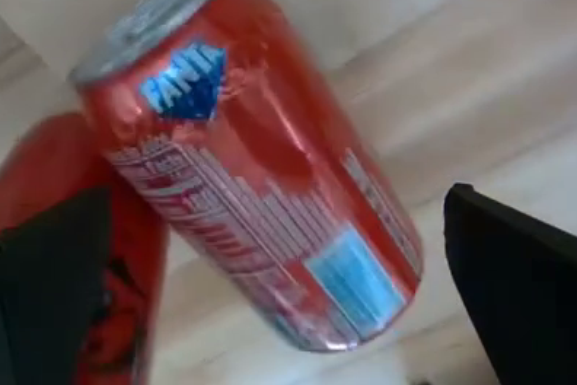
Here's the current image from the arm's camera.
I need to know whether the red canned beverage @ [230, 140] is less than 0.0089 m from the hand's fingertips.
Nope.
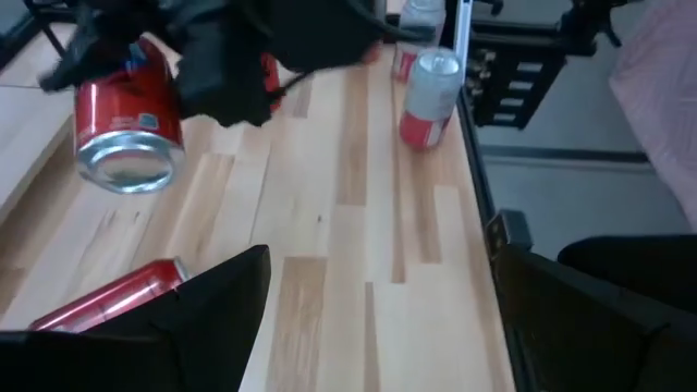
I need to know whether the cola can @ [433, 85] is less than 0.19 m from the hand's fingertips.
Nope.
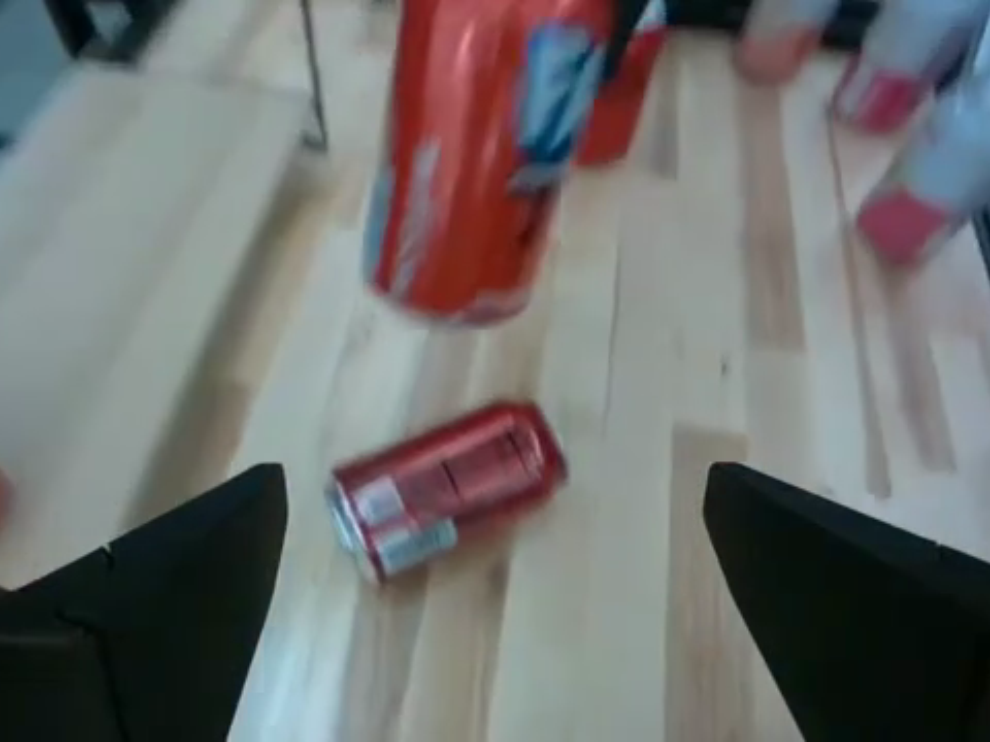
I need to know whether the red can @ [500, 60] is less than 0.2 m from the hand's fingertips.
Yep.
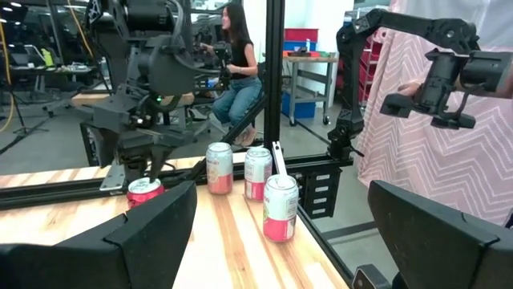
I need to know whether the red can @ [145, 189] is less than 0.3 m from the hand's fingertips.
Nope.
